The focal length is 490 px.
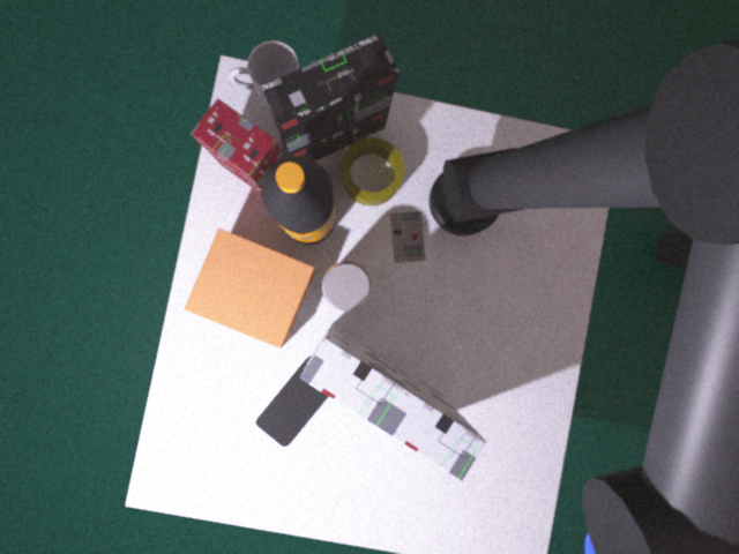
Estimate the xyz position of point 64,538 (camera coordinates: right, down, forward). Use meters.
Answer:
(-1.057, 0.905, 1.711)

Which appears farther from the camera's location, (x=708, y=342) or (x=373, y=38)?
(x=373, y=38)

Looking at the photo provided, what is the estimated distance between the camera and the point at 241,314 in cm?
75.7

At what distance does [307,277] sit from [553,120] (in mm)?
1458

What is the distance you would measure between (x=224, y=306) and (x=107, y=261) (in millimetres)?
1219

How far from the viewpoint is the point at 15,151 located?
1.743m

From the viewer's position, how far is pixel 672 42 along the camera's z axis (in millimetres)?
1879

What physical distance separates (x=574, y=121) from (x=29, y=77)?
1.980m

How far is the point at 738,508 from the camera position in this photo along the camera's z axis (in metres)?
0.274

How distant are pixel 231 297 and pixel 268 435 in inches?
9.65

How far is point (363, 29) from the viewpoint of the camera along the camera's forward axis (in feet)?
5.970

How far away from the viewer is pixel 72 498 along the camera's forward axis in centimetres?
171.7

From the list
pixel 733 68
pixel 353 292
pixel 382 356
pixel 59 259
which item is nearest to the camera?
pixel 733 68

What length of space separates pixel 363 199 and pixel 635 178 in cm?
51.9

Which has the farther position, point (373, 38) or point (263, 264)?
point (263, 264)

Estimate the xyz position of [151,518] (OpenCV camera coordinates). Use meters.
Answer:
(-0.761, 0.846, 1.728)

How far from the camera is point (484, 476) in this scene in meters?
0.844

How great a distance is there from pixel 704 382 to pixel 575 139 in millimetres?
216

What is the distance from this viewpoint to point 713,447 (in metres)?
0.270

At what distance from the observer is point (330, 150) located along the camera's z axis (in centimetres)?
82.7

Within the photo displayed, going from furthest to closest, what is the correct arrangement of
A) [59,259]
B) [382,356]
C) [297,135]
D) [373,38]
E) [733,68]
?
1. [59,259]
2. [382,356]
3. [297,135]
4. [373,38]
5. [733,68]

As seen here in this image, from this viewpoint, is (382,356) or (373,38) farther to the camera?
(382,356)

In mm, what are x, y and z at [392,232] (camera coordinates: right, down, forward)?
(39, -76, 848)
